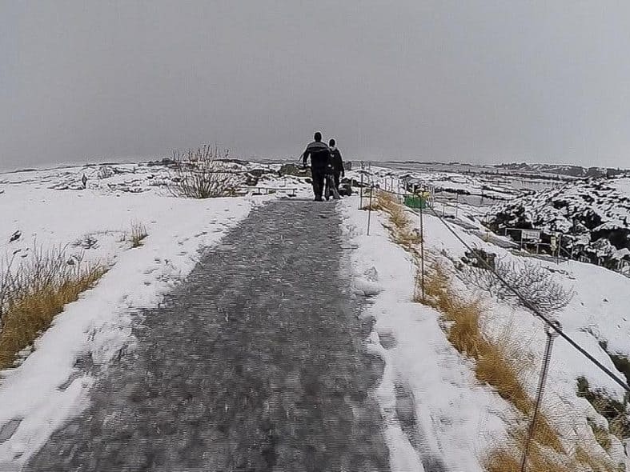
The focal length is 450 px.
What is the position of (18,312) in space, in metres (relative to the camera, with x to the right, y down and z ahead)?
(-3.26, 0.84, 4.86)

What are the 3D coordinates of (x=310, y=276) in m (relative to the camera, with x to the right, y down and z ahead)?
(-0.08, 0.62, 6.86)

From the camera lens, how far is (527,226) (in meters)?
30.5

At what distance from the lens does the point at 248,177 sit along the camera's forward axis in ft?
122

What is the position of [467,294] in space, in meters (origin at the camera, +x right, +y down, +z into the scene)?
(2.51, 0.96, 7.46)

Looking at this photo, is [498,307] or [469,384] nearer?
[469,384]

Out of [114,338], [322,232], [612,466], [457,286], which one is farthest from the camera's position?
[322,232]

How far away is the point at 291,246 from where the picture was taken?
27.9 feet

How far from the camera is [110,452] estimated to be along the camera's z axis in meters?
3.13

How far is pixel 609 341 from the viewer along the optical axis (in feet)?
30.1

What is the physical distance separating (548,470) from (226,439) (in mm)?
2263

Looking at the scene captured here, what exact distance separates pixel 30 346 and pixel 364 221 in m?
7.30

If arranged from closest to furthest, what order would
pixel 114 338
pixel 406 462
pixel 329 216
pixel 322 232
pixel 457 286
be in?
pixel 406 462 < pixel 114 338 < pixel 457 286 < pixel 322 232 < pixel 329 216

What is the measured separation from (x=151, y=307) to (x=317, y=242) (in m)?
3.94

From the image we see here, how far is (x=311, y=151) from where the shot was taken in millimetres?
13540

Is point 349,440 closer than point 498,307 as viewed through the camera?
Yes

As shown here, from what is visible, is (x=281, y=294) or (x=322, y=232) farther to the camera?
(x=322, y=232)

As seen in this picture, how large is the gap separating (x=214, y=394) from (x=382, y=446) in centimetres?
148

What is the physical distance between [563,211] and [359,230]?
27.8 m

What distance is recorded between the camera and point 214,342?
4781mm

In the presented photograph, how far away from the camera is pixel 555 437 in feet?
11.6

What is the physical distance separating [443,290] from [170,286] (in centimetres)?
383

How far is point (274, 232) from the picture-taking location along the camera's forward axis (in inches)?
376
